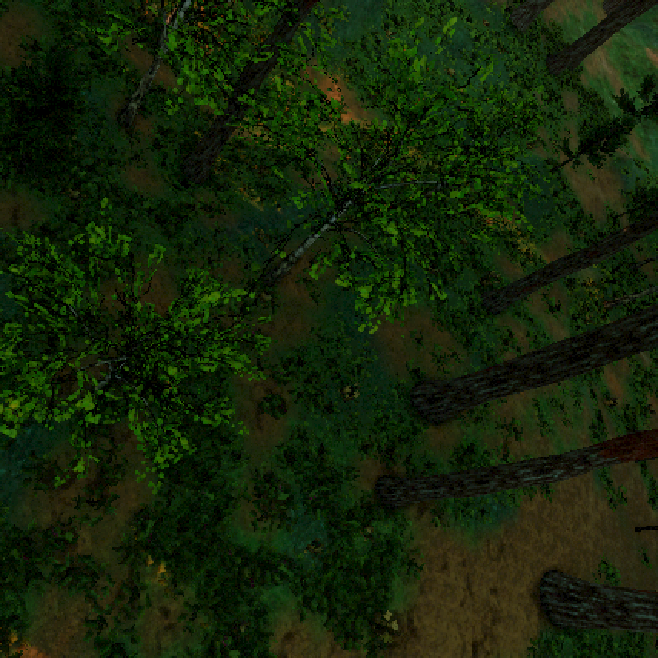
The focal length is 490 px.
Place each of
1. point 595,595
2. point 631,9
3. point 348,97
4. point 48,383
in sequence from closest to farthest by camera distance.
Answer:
point 48,383 < point 595,595 < point 348,97 < point 631,9

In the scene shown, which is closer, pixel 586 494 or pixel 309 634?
pixel 309 634

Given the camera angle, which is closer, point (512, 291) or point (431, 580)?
point (431, 580)

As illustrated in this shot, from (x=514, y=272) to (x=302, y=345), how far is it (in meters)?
11.3

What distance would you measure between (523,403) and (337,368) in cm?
734

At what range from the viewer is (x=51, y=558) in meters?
8.72

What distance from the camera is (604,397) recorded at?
72.9 ft

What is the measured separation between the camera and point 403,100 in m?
10.1

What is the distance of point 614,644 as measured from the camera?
1683 cm

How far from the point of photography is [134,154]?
1412 cm

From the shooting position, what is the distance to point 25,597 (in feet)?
27.2

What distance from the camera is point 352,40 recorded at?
901 inches

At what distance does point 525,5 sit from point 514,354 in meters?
18.7

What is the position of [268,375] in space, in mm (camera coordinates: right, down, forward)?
(-1745, 1320, 13527)

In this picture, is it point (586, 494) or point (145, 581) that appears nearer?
point (145, 581)

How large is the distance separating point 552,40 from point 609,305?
1743cm

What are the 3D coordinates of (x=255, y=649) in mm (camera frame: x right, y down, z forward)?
(-1629, 7020, 10434)

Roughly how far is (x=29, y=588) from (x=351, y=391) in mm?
9065

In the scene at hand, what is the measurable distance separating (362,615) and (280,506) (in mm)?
3386

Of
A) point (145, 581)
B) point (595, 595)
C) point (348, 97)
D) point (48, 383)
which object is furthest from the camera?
point (348, 97)

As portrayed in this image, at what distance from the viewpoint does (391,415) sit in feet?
49.1

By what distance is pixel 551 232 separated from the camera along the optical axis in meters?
24.4

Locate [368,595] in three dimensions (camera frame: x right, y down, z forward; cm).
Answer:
(92, 671, 1237)
